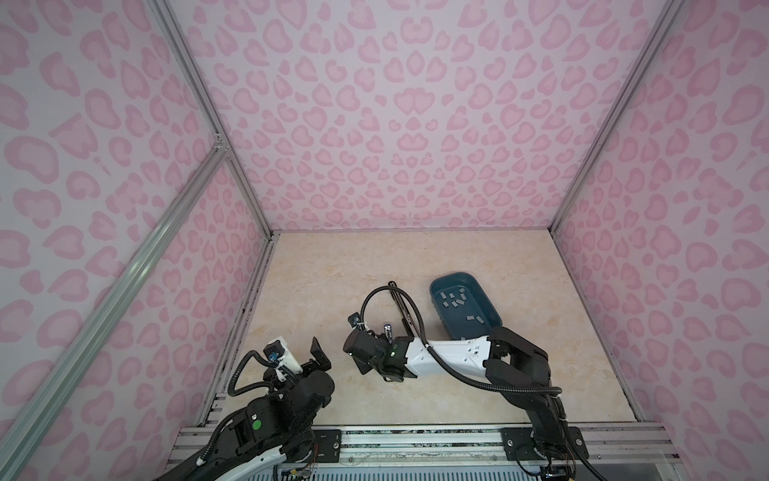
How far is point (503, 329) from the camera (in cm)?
51.4
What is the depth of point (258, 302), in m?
1.033
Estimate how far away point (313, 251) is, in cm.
118.7
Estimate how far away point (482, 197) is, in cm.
115.5
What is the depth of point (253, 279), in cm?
113.9
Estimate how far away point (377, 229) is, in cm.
126.9
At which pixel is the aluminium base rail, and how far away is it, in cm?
(360, 444), 76.1 cm
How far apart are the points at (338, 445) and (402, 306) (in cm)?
42.1
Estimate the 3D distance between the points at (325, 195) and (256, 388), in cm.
75.6
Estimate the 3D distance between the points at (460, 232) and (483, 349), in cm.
77.9
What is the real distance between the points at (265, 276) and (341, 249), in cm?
29.4
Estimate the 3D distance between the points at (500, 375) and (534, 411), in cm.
11.2
